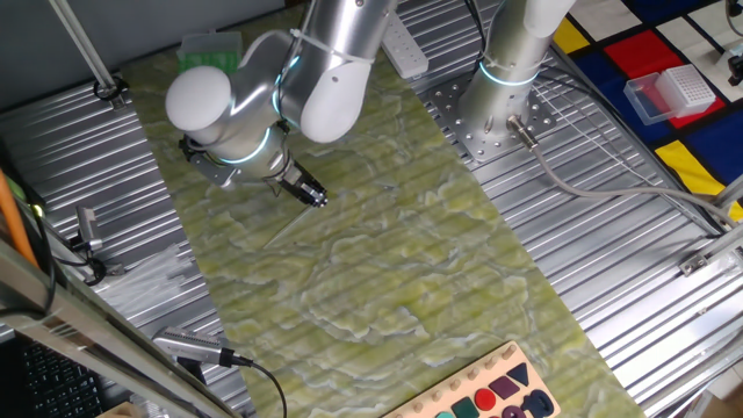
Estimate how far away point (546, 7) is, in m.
0.89
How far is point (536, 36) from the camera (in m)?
0.96
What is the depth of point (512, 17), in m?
0.95
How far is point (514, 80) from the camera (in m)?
1.07
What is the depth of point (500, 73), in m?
1.06
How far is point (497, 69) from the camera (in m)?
1.05
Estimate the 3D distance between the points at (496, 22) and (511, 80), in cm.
12.3
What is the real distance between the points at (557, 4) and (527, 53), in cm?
11.8
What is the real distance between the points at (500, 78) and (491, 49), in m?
0.06
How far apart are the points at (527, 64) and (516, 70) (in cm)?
2.4
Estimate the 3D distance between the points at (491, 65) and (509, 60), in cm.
4.4
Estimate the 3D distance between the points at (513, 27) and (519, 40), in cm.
2.7
